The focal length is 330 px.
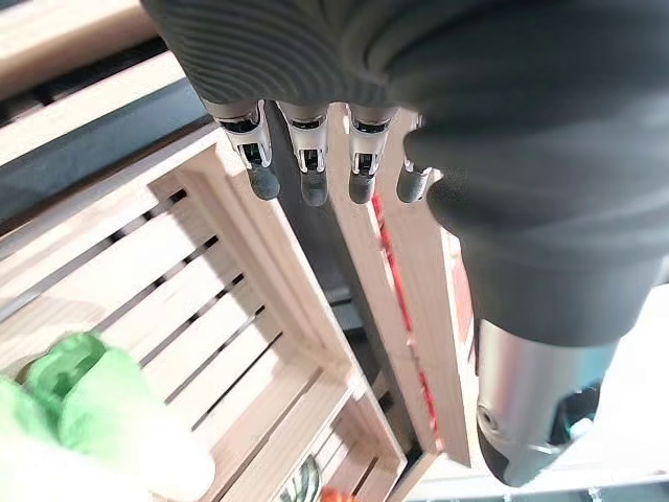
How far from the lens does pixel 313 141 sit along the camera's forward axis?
0.498 feet

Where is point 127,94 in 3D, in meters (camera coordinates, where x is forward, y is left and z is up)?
(0.225, 0.148, 0.121)

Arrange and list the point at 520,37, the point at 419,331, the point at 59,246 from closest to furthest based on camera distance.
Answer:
the point at 520,37
the point at 59,246
the point at 419,331

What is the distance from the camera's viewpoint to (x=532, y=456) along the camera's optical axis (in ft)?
0.29

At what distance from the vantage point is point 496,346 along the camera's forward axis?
3.10 inches

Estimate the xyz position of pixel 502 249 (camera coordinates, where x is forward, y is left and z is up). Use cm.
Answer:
(6.2, -3.0, 0.4)

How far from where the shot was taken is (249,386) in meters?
0.57

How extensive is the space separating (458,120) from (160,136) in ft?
0.93

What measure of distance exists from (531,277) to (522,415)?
0.135 feet

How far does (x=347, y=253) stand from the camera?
484mm

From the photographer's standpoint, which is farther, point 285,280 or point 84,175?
point 285,280

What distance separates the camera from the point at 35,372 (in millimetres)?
309

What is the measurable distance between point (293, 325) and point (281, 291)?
0.10 m

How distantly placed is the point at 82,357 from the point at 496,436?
403 mm

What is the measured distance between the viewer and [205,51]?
0.07 m

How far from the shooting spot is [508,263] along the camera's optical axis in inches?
2.51

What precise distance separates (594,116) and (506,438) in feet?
0.27

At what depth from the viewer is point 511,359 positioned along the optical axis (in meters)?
0.08

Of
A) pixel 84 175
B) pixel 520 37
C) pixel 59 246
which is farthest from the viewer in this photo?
pixel 59 246

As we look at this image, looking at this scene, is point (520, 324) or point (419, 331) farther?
point (419, 331)

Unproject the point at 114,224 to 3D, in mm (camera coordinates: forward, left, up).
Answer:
(379, 263, 53)

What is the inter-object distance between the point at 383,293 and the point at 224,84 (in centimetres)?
44.9
